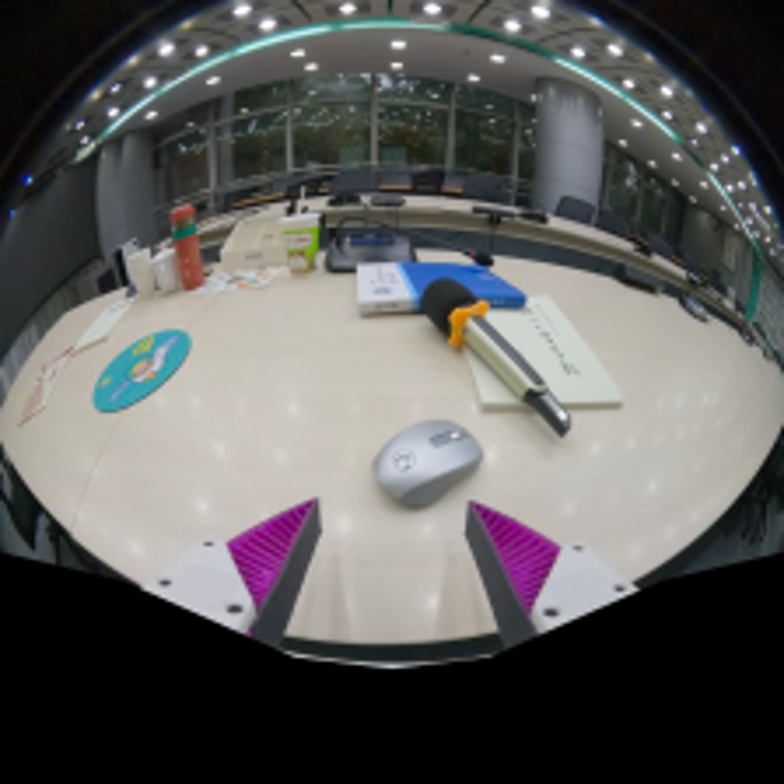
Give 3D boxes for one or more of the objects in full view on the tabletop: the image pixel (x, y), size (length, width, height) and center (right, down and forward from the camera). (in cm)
- silver computer mouse: [425, 460]; [8.8, 5.8, 3.3]; [3.1, 6.1, 25.1] cm

